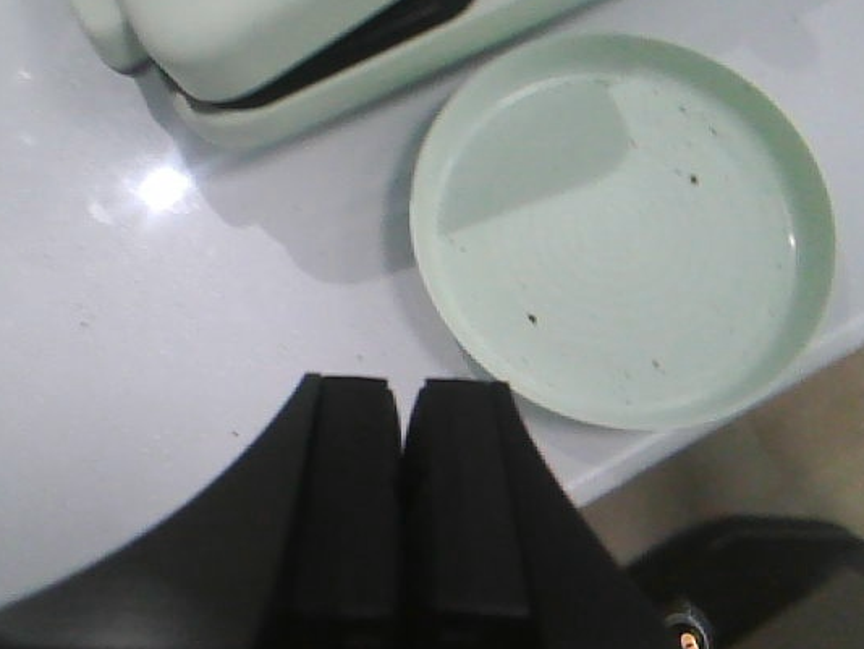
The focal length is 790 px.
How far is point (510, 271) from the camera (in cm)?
36.0
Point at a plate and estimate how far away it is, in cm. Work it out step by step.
Pixel: (623, 222)
Edge pixels: (411, 232), (834, 232)
Size in the image = 834 − 411 = 423 px
True size ≈ 18.5 cm
Distance = focal length × true size ÷ size in the image = 790 × 18.5 ÷ 423 = 34.6 cm
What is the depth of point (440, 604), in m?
0.070
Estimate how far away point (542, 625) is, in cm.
6.8
